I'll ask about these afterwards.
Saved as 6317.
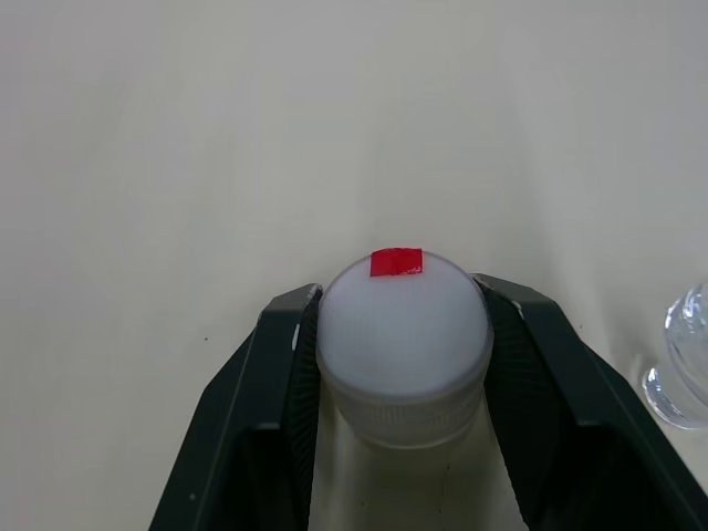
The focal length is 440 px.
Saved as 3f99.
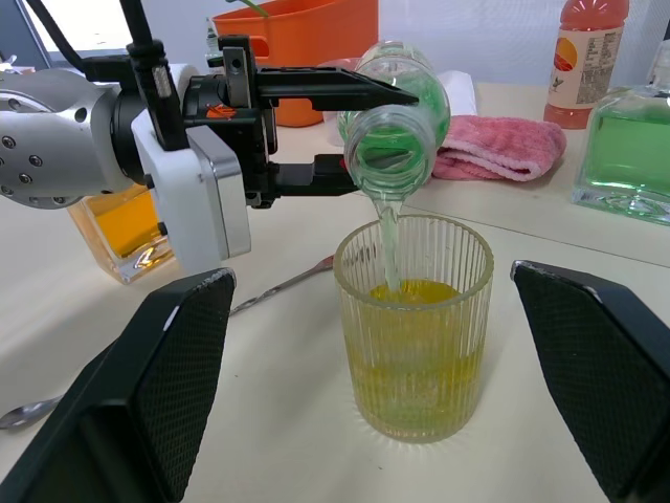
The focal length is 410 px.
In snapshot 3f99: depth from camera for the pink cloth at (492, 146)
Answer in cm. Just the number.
39.8
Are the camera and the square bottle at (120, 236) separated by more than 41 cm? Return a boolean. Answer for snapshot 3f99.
false
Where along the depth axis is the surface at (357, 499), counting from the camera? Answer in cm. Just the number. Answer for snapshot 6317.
8.5
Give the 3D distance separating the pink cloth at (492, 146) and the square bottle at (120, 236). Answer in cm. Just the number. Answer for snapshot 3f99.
34.3
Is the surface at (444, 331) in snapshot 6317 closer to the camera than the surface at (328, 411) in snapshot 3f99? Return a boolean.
true
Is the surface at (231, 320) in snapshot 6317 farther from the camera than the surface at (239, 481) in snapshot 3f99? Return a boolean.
false
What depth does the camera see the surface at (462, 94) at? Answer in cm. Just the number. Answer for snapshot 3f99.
60.2
